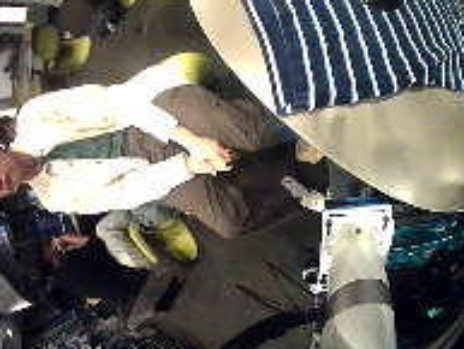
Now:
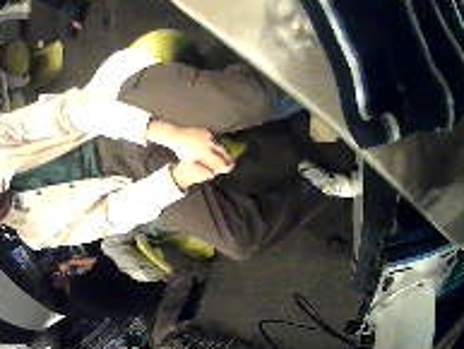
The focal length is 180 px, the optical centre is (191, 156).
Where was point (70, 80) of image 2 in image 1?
[90, 75]
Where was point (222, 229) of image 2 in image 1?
[215, 208]
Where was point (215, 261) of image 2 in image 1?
[196, 263]
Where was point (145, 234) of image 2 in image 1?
[139, 224]
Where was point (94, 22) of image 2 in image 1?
[127, 30]
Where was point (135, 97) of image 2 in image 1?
[167, 105]
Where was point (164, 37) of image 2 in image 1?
[193, 61]
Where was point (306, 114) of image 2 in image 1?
[294, 140]
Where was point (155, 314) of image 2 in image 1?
[133, 299]
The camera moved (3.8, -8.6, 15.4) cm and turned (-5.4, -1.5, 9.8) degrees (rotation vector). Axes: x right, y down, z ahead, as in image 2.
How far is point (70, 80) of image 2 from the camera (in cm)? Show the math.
Match in image 1: (90, 75)
Lens distortion: too large to triangulate
Estimated depth ≈ 182.2 cm
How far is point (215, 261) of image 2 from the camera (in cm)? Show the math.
Match in image 1: (196, 263)
Lens distortion: too large to triangulate
Estimated depth ≈ 141.4 cm
